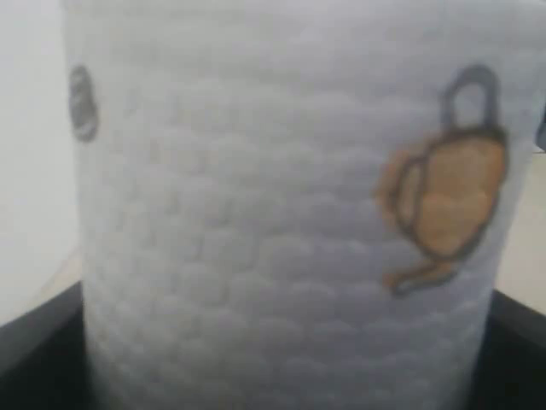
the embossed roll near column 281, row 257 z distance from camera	54 mm
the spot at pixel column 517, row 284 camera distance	438 mm
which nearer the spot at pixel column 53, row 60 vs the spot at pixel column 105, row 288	the spot at pixel column 105, row 288
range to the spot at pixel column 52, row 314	71 mm
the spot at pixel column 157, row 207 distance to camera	56 mm
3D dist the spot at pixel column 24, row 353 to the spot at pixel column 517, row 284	482 mm
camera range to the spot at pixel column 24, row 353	61 mm
